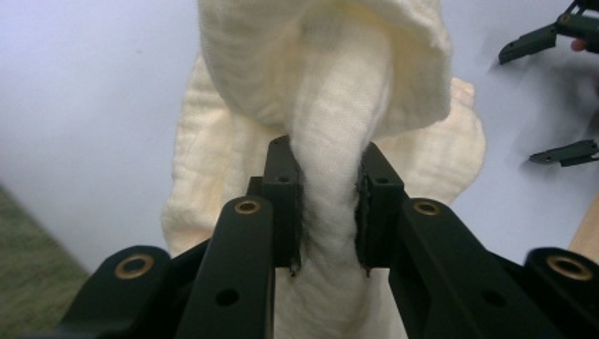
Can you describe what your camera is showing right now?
My black gripper jaws are closed around a cream cloth above a pale surface, with parts of another black gripper visible at the right.
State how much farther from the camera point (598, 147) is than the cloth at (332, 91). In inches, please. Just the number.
5.0
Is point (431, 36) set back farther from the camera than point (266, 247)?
yes
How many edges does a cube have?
A cube has 12 edges.
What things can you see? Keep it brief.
Cream cloth, black gripper jaws, another black gripper, pale surface
